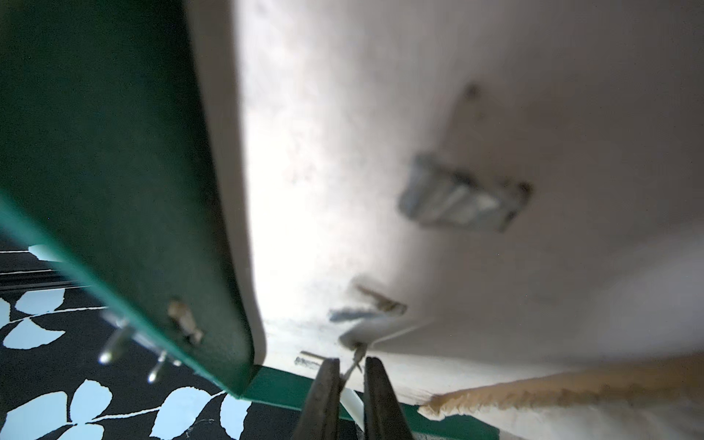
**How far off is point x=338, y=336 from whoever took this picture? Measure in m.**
Approx. 0.090 metres

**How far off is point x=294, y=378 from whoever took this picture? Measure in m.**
Approx. 0.148 metres

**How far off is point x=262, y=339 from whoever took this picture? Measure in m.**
Approx. 0.108 metres

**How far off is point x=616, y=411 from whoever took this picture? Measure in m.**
Approx. 0.074 metres

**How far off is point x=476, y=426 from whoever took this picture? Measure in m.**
Approx. 0.154 metres

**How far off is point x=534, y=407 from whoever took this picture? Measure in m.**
Approx. 0.095 metres

